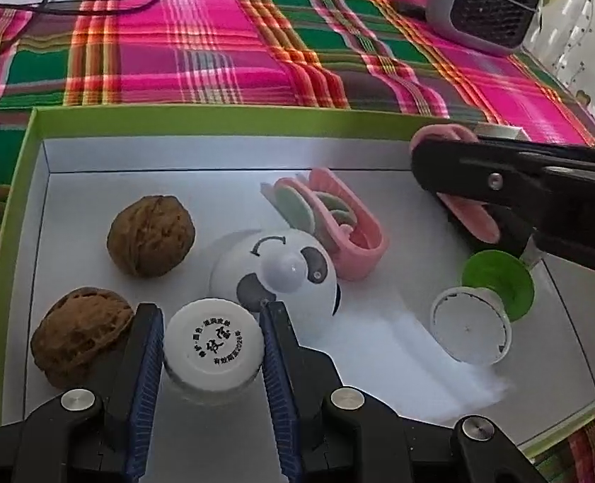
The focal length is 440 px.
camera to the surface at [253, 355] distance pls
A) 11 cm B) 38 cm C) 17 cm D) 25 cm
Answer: A) 11 cm
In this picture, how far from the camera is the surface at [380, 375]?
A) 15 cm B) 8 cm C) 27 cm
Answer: A) 15 cm
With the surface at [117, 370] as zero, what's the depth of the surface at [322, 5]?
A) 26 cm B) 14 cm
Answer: A) 26 cm
